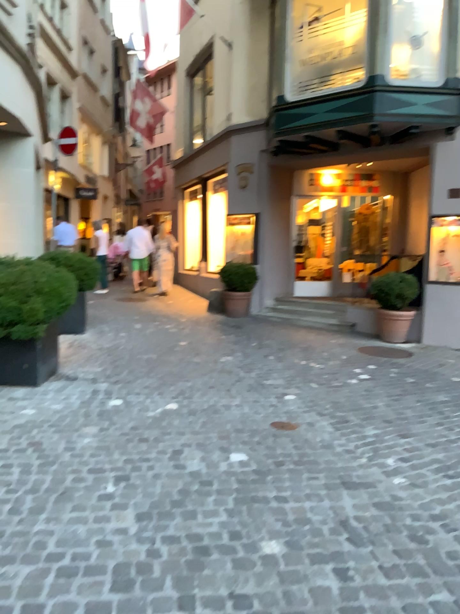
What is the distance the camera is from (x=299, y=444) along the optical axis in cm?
348

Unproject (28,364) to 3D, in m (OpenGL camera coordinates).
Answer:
(-1.79, -0.57, -4.57)

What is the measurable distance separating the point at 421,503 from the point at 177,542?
1313 millimetres

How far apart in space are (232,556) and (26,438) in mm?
1746

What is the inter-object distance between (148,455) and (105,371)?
1.97m

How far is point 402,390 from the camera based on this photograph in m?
4.92

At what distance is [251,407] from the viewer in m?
4.20

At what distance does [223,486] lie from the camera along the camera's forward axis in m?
2.80

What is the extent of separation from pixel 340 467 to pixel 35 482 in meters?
1.75

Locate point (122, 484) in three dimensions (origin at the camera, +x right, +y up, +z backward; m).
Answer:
(-0.58, -1.00, -2.77)

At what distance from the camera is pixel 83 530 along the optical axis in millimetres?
2324

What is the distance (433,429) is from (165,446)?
2.05m

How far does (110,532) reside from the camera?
231cm

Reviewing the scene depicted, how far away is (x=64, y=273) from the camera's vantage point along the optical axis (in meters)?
4.73

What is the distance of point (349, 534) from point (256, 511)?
462 millimetres

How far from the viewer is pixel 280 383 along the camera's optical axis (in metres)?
4.97

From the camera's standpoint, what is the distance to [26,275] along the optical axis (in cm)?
450

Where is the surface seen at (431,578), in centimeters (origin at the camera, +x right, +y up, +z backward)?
(82, -113, -209)
